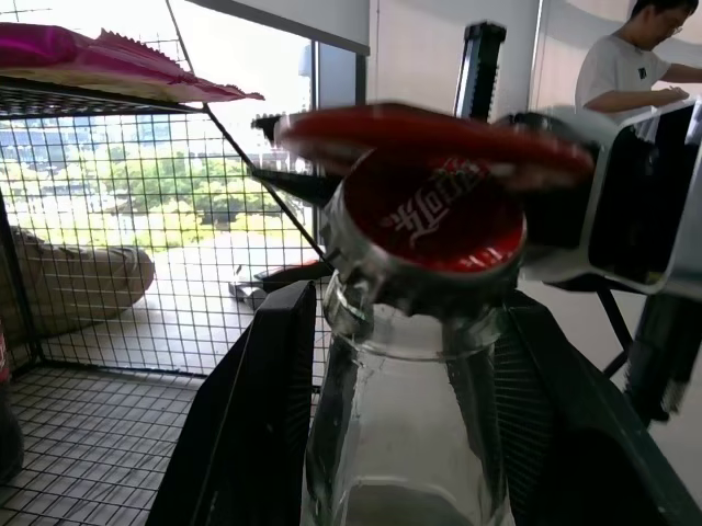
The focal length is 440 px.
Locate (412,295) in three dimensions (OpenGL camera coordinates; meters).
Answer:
(0.009, -0.005, -0.063)

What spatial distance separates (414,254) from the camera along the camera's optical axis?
6.1cm

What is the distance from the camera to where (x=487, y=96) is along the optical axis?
14.7 cm

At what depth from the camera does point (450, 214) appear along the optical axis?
2.59 inches

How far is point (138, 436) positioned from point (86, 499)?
1.99 inches

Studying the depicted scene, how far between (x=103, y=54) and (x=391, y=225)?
0.134m

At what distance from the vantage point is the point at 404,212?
6.5 cm

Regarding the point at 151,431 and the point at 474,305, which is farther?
the point at 151,431

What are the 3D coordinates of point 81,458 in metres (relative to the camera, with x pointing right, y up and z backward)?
(-0.163, -0.118, -0.259)

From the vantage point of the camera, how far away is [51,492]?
0.233m

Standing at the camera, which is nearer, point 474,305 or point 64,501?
point 474,305

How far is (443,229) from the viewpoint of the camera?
0.210 feet

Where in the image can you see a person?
(636, 60)

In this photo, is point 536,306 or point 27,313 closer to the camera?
point 536,306

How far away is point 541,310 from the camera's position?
80mm

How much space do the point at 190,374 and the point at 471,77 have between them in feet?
1.003

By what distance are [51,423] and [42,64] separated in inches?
10.09

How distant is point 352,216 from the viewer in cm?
6.4
